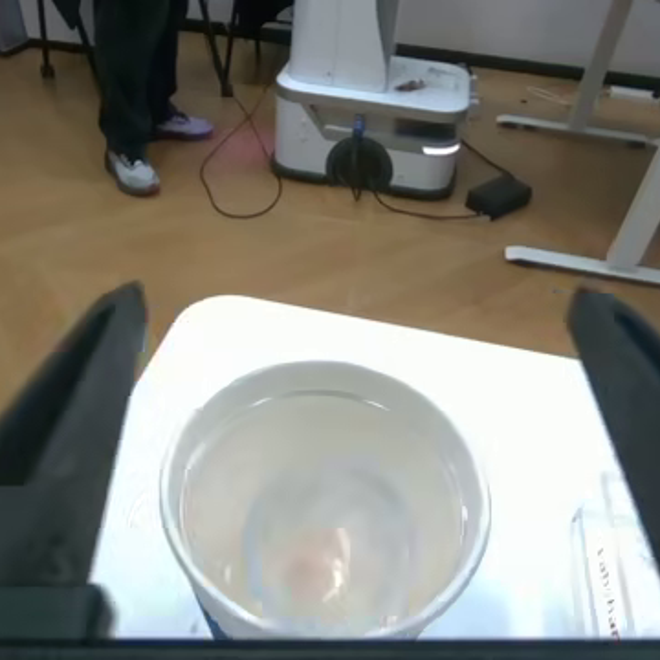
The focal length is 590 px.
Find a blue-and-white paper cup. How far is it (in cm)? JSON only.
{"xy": [325, 495], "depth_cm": 14.8}
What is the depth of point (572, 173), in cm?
203.9
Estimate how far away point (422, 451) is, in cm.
15.1
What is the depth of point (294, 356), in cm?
29.2
